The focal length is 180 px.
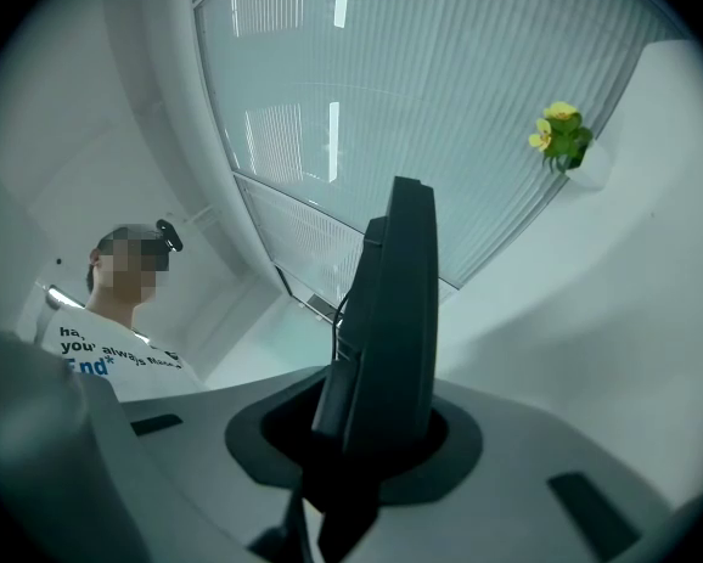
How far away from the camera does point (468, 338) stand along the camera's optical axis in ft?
1.448

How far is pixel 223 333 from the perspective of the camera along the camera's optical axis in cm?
235.8

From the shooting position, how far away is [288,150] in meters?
0.677

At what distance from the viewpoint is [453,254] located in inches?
24.56

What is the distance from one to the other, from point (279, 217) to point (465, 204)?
1.080 meters

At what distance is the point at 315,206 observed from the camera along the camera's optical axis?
0.866 meters

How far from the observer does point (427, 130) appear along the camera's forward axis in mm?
388

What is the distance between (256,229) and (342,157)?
117.6cm

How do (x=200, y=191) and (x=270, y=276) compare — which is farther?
(x=270, y=276)

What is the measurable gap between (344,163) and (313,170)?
0.572ft

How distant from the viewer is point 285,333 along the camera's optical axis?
2416mm

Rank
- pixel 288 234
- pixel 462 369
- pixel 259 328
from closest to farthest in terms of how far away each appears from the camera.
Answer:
pixel 462 369 < pixel 288 234 < pixel 259 328

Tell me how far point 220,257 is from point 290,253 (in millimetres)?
1603

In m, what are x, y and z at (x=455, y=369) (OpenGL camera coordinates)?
(0.269, -0.228, -0.413)

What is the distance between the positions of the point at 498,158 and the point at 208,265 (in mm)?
2999

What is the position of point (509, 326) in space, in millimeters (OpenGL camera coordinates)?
(328, -95, -307)

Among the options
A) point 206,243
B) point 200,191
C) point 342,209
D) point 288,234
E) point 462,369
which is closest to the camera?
point 462,369

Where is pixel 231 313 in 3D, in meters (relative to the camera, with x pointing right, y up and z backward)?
(-1.830, -0.486, -2.509)

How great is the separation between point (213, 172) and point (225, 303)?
2033 millimetres

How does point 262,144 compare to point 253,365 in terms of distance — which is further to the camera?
point 253,365

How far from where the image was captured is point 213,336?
91.62 inches

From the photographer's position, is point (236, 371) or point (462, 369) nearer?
point (462, 369)

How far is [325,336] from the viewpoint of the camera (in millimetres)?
2403
